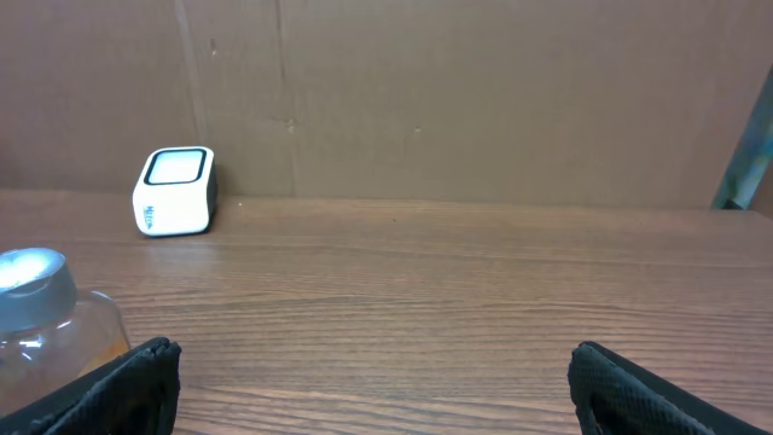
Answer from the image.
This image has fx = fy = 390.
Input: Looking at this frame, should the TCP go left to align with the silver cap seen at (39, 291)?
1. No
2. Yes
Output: 2
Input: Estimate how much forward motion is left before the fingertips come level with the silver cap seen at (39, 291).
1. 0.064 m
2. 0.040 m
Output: 1
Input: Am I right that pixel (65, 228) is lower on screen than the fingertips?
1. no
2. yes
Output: 1
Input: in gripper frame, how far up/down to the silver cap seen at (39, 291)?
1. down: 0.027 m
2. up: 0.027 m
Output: 1
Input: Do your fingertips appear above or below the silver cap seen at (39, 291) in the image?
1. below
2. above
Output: 1
